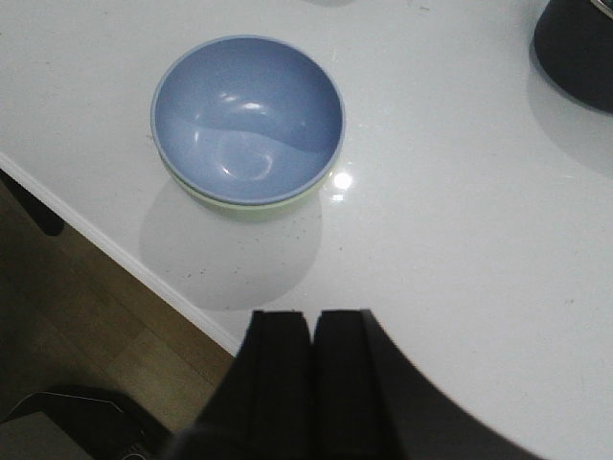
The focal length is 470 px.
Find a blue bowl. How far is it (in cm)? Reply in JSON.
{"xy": [247, 112], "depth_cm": 39.0}
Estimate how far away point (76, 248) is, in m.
1.139
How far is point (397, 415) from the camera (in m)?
0.077
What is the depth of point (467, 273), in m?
0.366
